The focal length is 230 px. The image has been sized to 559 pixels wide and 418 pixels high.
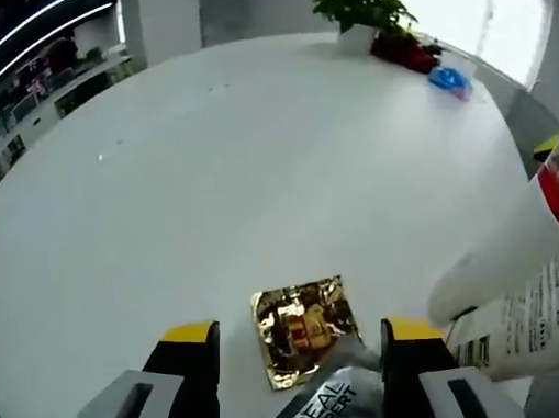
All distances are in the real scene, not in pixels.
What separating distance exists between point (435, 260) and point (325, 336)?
11.4 centimetres

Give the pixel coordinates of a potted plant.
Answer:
(364, 8)

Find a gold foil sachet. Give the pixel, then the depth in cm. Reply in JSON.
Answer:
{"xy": [300, 326], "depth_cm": 13.1}

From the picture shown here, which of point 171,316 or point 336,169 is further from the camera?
point 336,169

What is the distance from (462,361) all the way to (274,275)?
0.131 metres

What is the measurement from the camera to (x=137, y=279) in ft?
0.504

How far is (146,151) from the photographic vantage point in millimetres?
266

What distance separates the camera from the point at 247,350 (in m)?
0.124

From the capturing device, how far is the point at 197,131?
11.43 inches

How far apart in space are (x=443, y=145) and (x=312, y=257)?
28.5cm

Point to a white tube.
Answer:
(545, 287)

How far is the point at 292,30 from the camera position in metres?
1.992

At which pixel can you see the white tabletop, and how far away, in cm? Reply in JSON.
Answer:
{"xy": [193, 172], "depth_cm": 23.2}

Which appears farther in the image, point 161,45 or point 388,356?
point 161,45

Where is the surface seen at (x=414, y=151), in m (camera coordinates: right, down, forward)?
(0.175, -0.077, 0.261)

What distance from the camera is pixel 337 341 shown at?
0.406 ft

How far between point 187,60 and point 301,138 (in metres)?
0.682

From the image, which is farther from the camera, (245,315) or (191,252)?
(191,252)

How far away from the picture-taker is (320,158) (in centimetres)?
24.3

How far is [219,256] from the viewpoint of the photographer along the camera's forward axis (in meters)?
0.168

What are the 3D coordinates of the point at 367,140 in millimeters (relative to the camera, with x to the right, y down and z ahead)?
(109, -87, 270)
